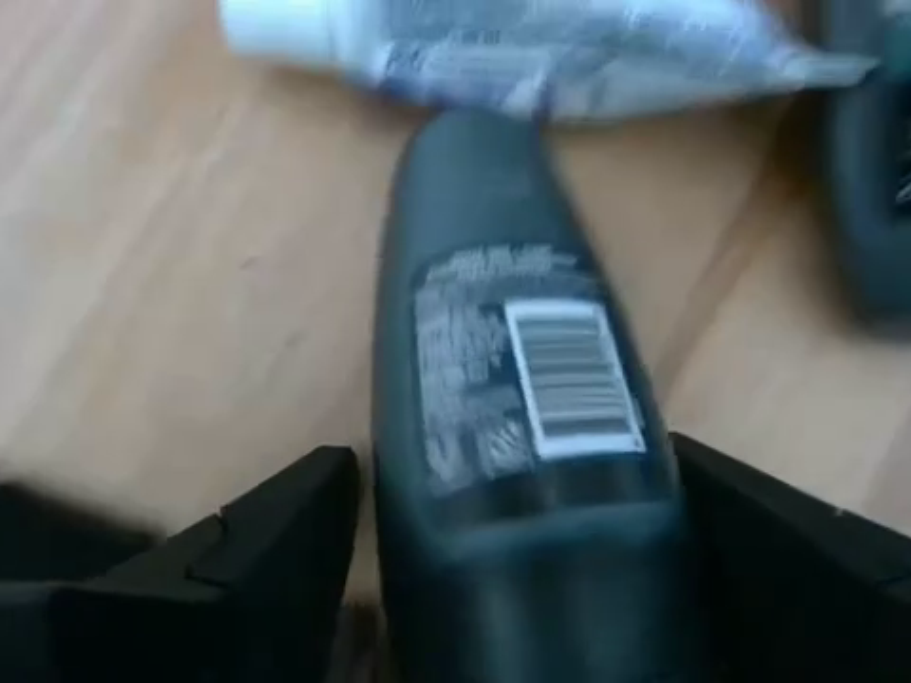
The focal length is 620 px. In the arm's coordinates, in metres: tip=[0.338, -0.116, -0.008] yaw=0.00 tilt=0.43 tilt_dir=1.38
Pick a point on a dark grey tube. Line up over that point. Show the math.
Dark grey tube: pixel (517, 380)
Where the gripper would land: (502, 456)
Gap right in the picture ~ -0.005 m (measured parallel to the ground, though from here the point appears right of the landing spot)
Gap up in the picture ~ 0.013 m
Picture right, in the arm's axes = (cos(yaw), sin(yaw)) = (cos(0.00), sin(0.00)) = (1.000, 0.000)
Picture up, in the arm's axes = (-sin(yaw), cos(yaw)) = (0.000, 1.000)
Move = gap right * picture right + gap up * picture up = -0.005 * (1.000, 0.000) + 0.013 * (0.000, 1.000) = (-0.005, 0.013) m
Goal = tip + move = (0.338, -0.116) + (-0.005, 0.013) = (0.333, -0.103) m
Distance to move = sqrt((-0.005)**2 + 0.013**2) = 0.014 m
Lined up already (within 0.02 m)? 0.014 < 0.02, so yes
